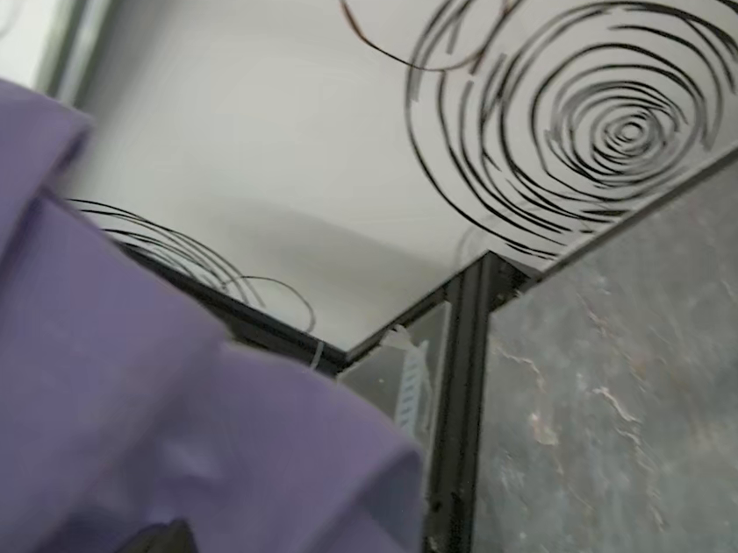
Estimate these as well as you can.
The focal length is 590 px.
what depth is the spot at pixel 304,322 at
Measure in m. 0.747 m.
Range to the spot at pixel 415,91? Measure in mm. 453 mm.
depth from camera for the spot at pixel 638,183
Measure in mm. 460 mm.
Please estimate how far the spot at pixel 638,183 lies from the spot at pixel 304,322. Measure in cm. 43.1 cm.
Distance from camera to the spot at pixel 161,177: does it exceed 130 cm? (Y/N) N.
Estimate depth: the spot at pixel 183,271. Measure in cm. 72.0 cm.
